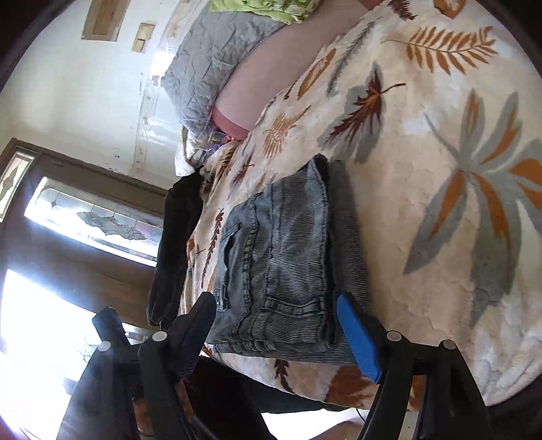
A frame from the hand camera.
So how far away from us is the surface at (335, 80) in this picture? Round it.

27 cm.

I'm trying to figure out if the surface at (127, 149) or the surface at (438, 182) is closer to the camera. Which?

The surface at (438, 182).

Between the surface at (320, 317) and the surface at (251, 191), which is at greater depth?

The surface at (251, 191).

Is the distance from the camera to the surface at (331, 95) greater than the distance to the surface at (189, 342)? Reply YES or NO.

YES.

